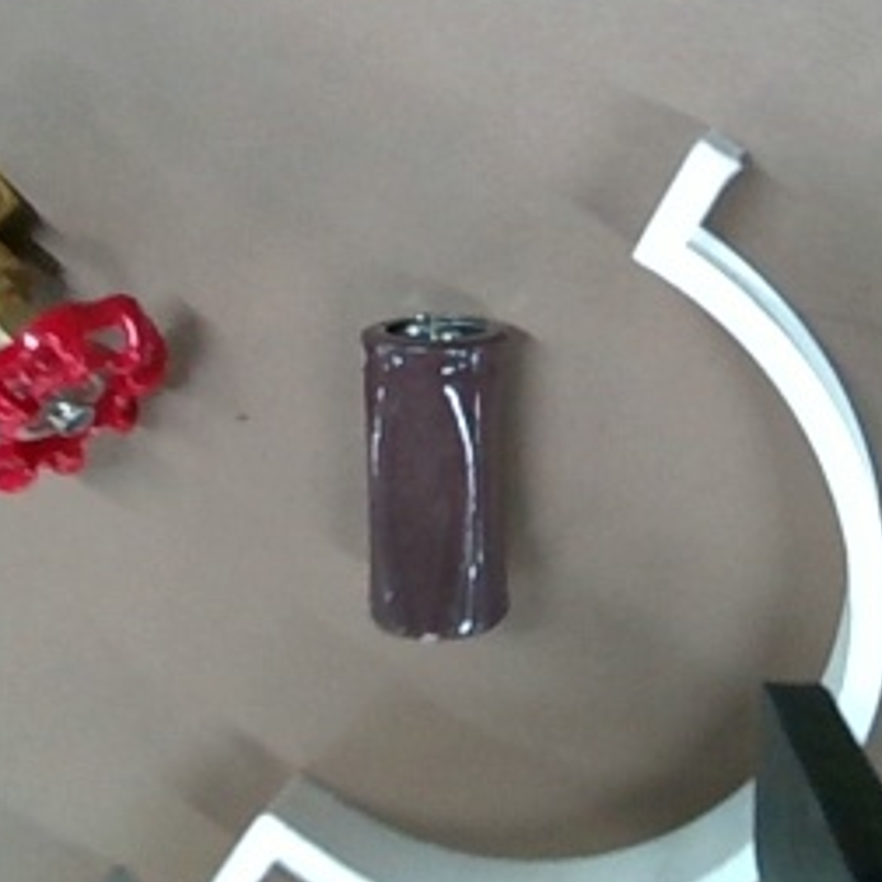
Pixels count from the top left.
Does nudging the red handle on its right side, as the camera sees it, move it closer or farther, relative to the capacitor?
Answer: Farther.
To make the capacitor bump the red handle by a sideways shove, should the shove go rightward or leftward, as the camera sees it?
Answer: Leftward.
